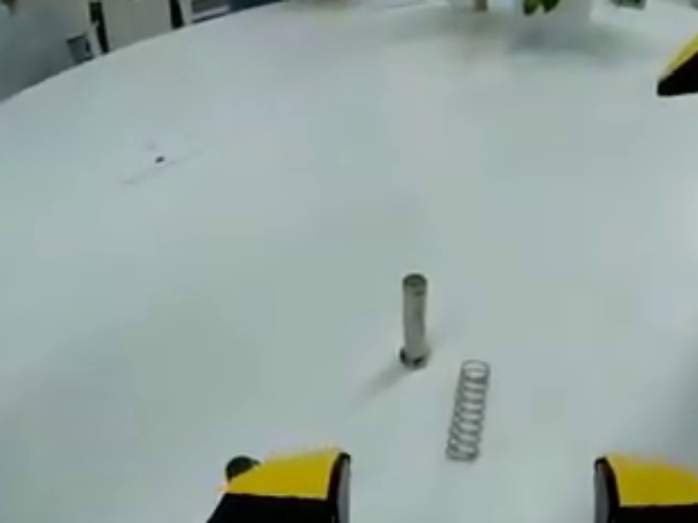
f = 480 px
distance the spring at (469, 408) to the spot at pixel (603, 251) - 17 centimeters
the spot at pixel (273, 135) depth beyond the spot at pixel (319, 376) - 22 centimeters
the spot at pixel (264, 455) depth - 22 centimeters
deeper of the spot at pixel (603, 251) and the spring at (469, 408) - the spot at pixel (603, 251)
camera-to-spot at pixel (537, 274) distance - 29 centimeters
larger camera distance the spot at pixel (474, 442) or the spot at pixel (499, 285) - the spot at pixel (499, 285)
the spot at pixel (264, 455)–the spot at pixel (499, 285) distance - 17 centimeters
